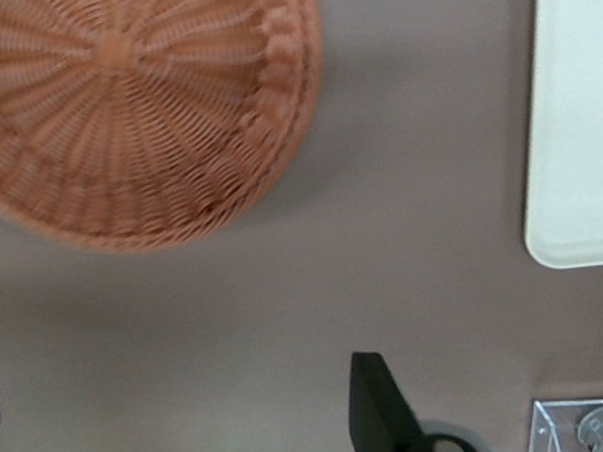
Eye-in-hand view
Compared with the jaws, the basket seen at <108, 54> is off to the left.
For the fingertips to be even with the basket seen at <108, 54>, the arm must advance 0.310 m.
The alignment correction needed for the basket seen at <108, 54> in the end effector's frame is 0.073 m left and 0.089 m up.
